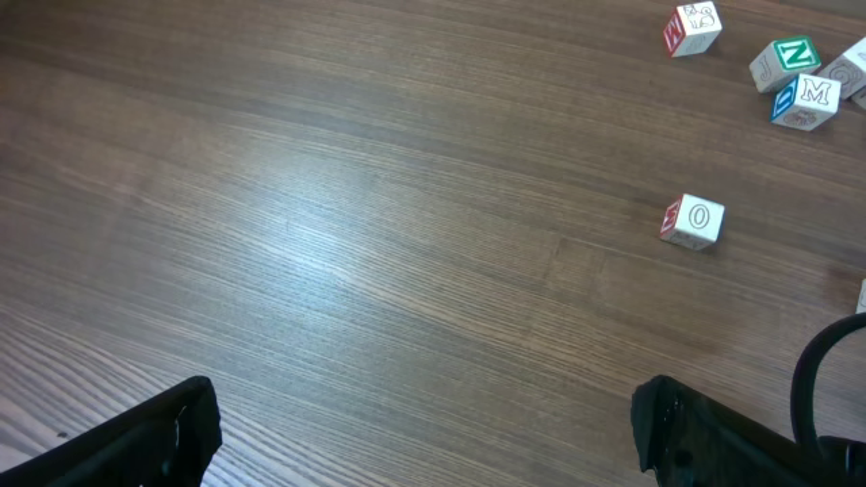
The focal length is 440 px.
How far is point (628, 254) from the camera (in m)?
0.35
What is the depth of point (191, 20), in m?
0.46
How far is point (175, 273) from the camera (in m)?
0.38
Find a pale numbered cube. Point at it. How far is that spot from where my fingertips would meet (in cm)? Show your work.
Where the fingertips would meet: pixel (428, 400), depth ≈ 9.5 cm
Pale numbered cube: pixel (807, 99), depth ≈ 34.1 cm
Forward = object depth − fingertip depth = 34.1 − 9.5 = 24.6 cm
Right of the fingertips ≈ 29.5 cm
Down from the fingertips ≈ -14.8 cm
Distance = √(forward² + right² + down²) = √(24.6² + 29.5² + (-14.8)²) = 41.2 cm
